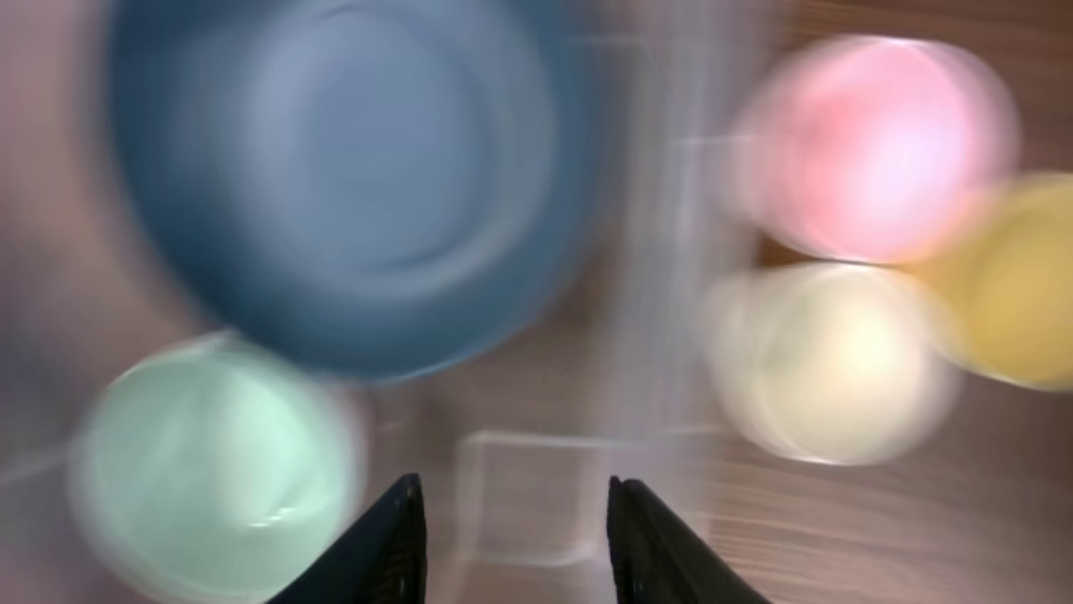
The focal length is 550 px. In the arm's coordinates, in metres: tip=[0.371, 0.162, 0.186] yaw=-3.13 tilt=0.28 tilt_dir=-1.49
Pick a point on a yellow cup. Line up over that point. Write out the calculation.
Yellow cup: pixel (1015, 287)
Going straight down, the gripper lands at: (541, 312)
Offset right in the image ≈ 0.187 m
Offset up in the image ≈ 0.024 m
Image right, in the arm's axes = (cos(yaw), sin(yaw)) = (cos(-3.13), sin(-3.13)) = (-1.000, -0.012)
Image up, in the arm's axes = (-sin(yaw), cos(yaw)) = (0.012, -1.000)
Move = offset right * image right + offset up * image up = 0.187 * (-1.000, -0.012) + 0.024 * (0.012, -1.000) = (-0.187, -0.026) m
Goal = tip + move = (0.371, 0.162) + (-0.187, -0.026) = (0.184, 0.136) m
Distance to move = sqrt((-0.187)^2 + (-0.026)^2) = 0.189 m
Lined up to begin with (within 0.02 m)? 0.189 >= 0.02, so no
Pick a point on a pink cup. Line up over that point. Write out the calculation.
Pink cup: pixel (872, 143)
Going straight down, the gripper lands at: (541, 312)
Offset right in the image ≈ 0.128 m
Offset up in the image ≈ 0.079 m
Image right, in the arm's axes = (cos(yaw), sin(yaw)) = (cos(-3.13), sin(-3.13)) = (-1.000, -0.012)
Image up, in the arm's axes = (-sin(yaw), cos(yaw)) = (0.012, -1.000)
Move = offset right * image right + offset up * image up = 0.128 * (-1.000, -0.012) + 0.079 * (0.012, -1.000) = (-0.127, -0.081) m
Goal = tip + move = (0.371, 0.162) + (-0.127, -0.081) = (0.244, 0.081) m
Distance to move = sqrt((-0.127)^2 + (-0.081)^2) = 0.151 m
Lined up to begin with (within 0.02 m)? 0.151 >= 0.02, so no
